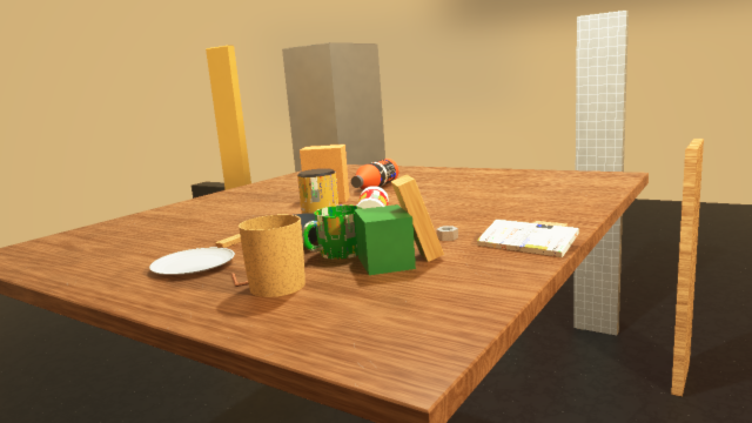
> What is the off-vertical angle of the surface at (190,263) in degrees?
around 89°
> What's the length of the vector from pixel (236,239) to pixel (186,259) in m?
around 0.108 m
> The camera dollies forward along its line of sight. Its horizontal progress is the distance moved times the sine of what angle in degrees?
around 77°
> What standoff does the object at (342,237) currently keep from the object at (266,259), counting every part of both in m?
around 0.038 m
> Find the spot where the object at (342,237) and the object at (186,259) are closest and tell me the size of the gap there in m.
around 0.121 m
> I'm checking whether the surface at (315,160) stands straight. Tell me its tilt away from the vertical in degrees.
around 0°
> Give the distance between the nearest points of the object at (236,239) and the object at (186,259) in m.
around 0.026 m
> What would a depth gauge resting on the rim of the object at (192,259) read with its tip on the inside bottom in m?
around 0.008 m
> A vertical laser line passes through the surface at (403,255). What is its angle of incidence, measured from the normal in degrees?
around 90°
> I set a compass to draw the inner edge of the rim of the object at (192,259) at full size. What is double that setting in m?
around 0.127 m
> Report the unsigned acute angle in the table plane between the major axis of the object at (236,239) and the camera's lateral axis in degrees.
around 59°
